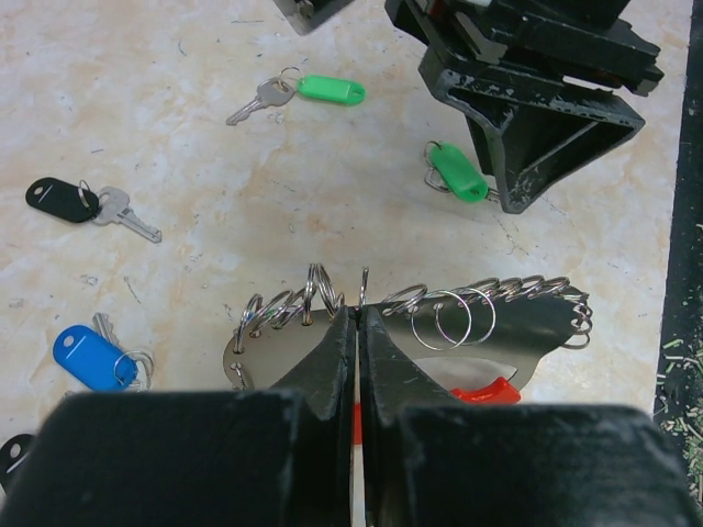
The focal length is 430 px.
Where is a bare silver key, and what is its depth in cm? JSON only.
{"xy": [275, 92], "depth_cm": 30.2}
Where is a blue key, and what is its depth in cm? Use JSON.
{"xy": [84, 354], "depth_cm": 21.8}
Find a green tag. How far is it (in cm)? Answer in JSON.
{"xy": [335, 90], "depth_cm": 29.9}
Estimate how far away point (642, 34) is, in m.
0.345
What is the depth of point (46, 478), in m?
0.031
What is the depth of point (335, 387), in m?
0.081
